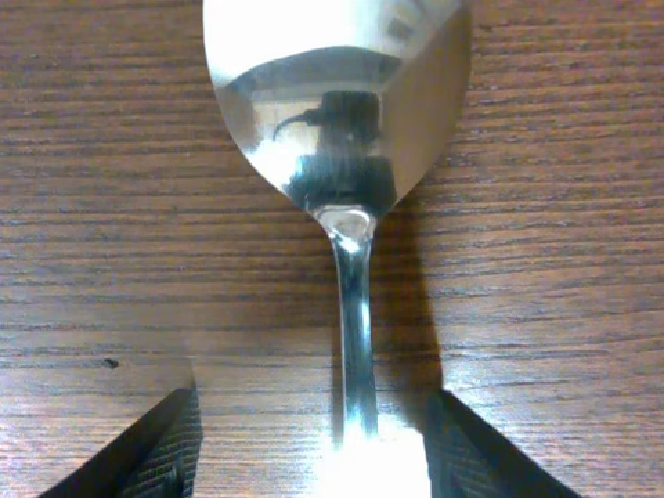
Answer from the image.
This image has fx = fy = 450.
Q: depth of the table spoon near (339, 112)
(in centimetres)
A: Approx. 7.1 cm
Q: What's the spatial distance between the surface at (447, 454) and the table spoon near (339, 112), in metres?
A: Approx. 0.062 m
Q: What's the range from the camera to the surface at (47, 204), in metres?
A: Approx. 0.085 m
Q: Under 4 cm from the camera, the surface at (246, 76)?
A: No
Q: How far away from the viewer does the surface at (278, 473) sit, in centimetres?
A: Approx. 10.2 cm
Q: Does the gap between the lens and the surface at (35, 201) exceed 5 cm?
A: Yes
